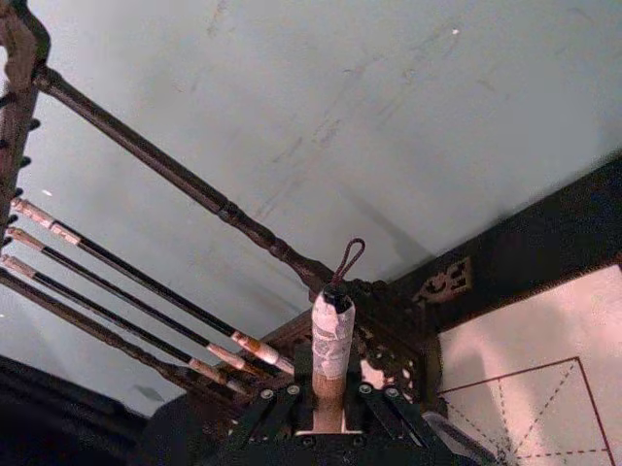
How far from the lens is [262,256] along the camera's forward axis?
0.457 meters

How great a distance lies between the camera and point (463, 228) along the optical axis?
0.369m

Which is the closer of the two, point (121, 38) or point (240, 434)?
point (240, 434)

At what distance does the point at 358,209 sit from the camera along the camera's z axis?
0.379 metres

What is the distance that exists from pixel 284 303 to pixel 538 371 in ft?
1.083

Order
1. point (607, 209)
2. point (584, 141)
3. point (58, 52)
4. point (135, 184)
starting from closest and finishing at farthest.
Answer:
point (607, 209)
point (584, 141)
point (58, 52)
point (135, 184)

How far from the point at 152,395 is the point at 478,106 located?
0.895m

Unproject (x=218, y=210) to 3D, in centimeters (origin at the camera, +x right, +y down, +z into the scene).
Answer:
(-5.7, -1.5, 24.0)

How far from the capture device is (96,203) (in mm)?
451

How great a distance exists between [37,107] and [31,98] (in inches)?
7.42

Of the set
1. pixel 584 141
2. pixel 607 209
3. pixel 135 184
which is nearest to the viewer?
pixel 607 209

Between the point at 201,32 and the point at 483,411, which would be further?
the point at 201,32

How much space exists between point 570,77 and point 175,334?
62.2 cm

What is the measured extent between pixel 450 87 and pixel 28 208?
12.38 inches

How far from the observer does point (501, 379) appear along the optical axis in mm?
254

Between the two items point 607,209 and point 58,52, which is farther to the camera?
point 58,52

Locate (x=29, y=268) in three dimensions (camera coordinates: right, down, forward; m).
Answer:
(-0.236, 0.030, 0.321)

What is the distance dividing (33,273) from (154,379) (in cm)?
56.0

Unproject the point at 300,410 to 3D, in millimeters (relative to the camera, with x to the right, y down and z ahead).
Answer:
(-3, 68, 147)

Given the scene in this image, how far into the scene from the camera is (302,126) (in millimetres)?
328

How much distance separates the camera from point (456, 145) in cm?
31.3

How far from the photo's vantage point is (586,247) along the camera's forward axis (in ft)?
0.859

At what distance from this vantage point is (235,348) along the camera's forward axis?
0.619 m
